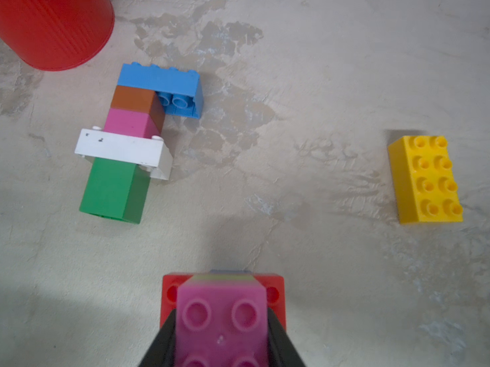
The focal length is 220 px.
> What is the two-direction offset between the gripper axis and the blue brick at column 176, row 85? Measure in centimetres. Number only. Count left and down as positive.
+3.8, -8.2
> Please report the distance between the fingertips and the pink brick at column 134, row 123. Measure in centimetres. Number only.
14.6
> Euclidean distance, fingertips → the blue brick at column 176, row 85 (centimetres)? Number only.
16.2
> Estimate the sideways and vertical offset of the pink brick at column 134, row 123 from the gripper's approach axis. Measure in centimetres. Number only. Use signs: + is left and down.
+6.9, -5.8
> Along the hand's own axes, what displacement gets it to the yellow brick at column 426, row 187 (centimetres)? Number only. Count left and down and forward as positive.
-15.5, -1.8, +9.5
